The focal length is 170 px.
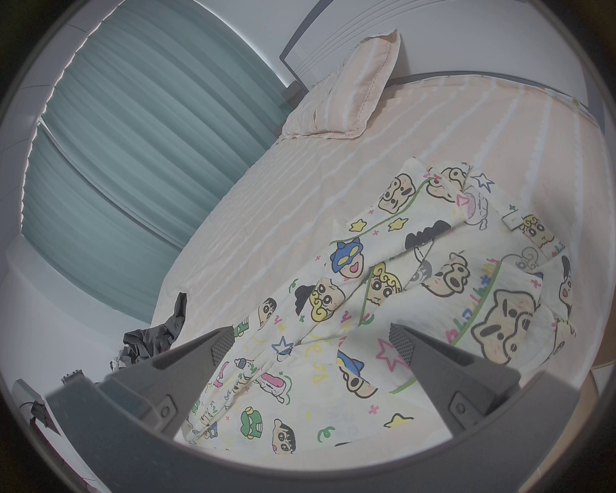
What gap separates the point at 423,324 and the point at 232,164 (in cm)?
159.3

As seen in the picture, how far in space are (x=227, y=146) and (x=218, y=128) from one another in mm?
170

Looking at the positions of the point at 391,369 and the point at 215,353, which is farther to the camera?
the point at 391,369

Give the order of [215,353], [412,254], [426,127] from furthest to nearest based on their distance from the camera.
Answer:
[426,127]
[412,254]
[215,353]

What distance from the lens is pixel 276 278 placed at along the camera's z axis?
265mm

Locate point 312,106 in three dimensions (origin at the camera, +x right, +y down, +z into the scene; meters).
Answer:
(0.020, -0.544, 0.527)

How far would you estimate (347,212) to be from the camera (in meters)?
0.24

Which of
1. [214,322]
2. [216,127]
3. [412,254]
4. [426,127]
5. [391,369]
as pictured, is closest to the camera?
[391,369]

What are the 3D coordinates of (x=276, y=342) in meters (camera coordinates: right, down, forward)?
(-0.039, 0.116, 0.183)

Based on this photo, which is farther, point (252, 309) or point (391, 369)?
point (252, 309)

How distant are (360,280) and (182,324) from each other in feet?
1.87

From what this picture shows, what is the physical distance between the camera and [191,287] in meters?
0.54

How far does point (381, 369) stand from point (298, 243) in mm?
213

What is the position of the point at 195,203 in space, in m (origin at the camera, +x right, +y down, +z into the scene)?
(-1.027, -0.392, 1.309)

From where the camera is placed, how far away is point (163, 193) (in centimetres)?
113.7

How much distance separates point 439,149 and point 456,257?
0.659 feet

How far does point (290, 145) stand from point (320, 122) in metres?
0.26

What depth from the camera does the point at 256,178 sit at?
735mm

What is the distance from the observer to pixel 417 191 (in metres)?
0.15

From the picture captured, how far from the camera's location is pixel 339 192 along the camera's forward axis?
281 millimetres

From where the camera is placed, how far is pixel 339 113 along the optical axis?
1.258 ft

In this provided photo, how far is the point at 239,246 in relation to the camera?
0.43m
